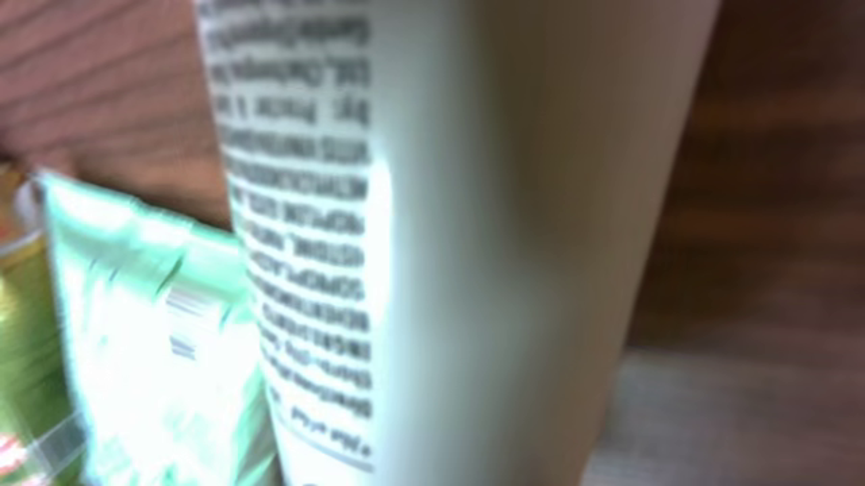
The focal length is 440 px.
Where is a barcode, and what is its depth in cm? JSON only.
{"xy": [196, 312], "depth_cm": 11.0}
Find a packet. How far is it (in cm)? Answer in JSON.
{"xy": [160, 330], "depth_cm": 11.3}
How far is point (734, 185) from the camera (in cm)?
6.8
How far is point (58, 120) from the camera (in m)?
0.13
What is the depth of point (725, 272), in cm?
7.4
